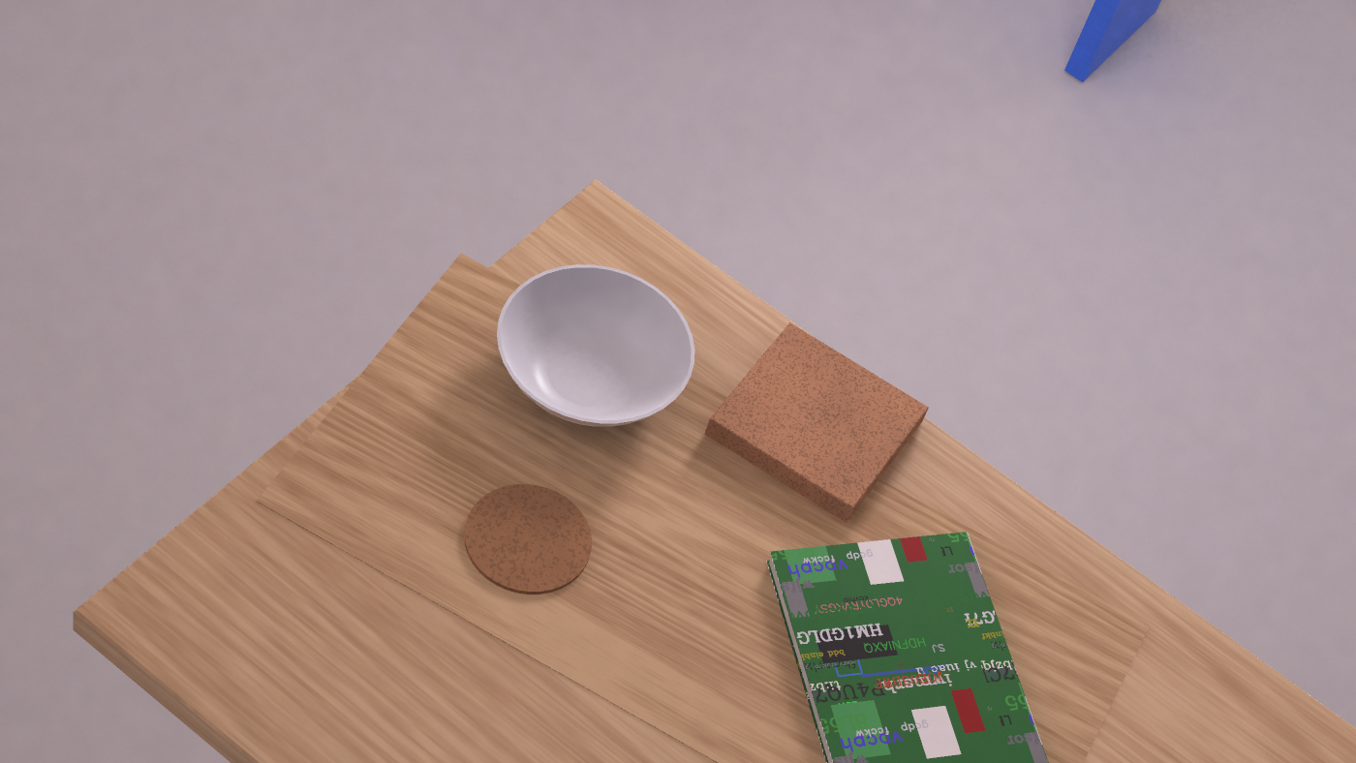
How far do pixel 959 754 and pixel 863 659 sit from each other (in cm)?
9.9

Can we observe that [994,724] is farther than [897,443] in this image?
No

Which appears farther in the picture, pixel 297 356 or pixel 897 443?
pixel 297 356

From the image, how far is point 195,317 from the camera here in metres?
3.027

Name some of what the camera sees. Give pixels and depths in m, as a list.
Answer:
- coaster (528, 538): 1.843 m

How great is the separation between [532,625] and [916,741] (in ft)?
0.952

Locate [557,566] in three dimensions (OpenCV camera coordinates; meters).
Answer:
(-0.089, 0.137, 1.833)

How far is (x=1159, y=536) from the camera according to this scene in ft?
10.182

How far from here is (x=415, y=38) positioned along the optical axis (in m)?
3.379

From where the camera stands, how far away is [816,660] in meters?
1.815

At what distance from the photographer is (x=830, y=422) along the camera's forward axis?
194.0 centimetres

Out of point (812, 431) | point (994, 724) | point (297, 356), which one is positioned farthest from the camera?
point (297, 356)

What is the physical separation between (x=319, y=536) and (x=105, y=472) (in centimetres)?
112.9

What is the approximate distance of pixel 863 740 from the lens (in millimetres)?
1782

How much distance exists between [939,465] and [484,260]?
1.304m

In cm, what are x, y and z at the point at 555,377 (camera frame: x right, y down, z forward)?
(-9.6, -0.3, 193.8)

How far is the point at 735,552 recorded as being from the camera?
1.875 metres

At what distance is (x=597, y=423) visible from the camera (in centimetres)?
187.1
